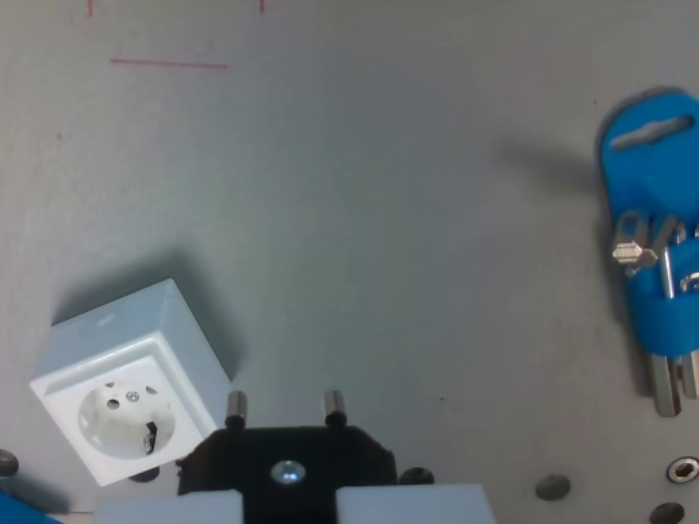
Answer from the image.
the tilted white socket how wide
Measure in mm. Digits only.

73

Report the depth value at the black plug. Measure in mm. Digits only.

117

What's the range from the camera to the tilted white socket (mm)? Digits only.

353

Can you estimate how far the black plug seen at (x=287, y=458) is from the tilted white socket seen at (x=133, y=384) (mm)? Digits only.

244

